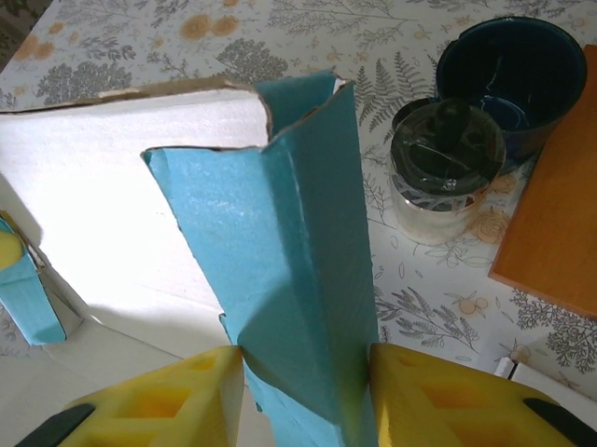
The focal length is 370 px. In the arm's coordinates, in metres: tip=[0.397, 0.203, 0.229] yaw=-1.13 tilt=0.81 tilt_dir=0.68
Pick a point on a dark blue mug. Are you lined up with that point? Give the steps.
Dark blue mug: at (517, 67)
Spot straight below the gripper: (305, 361)
Gap right in the image ≈ 0.128 m
Gap up in the image ≈ 0.196 m
Image right, in the arm's axes = (cos(yaw), sin(yaw)) = (cos(-1.13), sin(-1.13)) = (0.427, -0.904)
Image up, in the arm's axes = (-sin(yaw), cos(yaw)) = (0.904, 0.427)
Move = gap right × image right + gap up × image up = 0.128 × (0.427, -0.904) + 0.196 × (0.904, 0.427) = (0.232, -0.032) m
Target = tip + move = (0.397, 0.203) + (0.232, -0.032) = (0.629, 0.171) m
Distance to move = √(0.232² + (-0.032)²) = 0.234 m
Lined up (within 0.02 m)? 0.234 ≥ 0.02, so no
